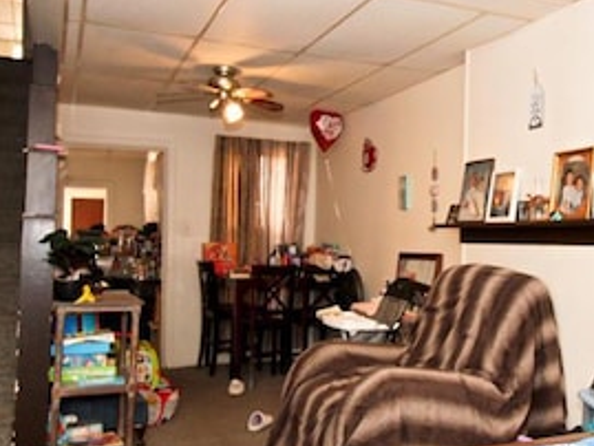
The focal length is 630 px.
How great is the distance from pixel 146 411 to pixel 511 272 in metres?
2.33

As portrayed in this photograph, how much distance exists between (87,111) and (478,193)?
372 cm

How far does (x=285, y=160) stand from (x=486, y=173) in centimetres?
304

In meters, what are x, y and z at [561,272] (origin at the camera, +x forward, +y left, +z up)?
(2.91, -1.31, -0.24)

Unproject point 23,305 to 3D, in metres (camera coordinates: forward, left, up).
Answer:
(3.17, 1.23, -0.39)

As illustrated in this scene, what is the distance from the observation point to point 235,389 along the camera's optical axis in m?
4.92

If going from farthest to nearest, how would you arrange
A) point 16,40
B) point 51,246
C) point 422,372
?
point 16,40 → point 51,246 → point 422,372

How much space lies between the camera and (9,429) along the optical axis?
3.14m

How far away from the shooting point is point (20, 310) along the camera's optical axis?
125 inches

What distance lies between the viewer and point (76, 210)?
33.9 feet

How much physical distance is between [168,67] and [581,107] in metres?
2.78

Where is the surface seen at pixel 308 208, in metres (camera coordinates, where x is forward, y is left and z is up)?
(6.40, -0.16, 0.13)

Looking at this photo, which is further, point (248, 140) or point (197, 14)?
point (248, 140)

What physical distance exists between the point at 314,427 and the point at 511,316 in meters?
1.06

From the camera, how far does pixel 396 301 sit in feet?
13.9

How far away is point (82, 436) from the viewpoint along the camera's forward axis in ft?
10.6

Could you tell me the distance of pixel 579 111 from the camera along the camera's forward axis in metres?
2.80

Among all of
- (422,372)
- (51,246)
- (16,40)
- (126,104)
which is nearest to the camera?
(422,372)

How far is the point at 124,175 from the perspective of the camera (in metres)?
10.3

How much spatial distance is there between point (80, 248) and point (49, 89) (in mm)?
843

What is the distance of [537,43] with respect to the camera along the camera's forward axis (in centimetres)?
313

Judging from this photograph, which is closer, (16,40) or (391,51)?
(391,51)
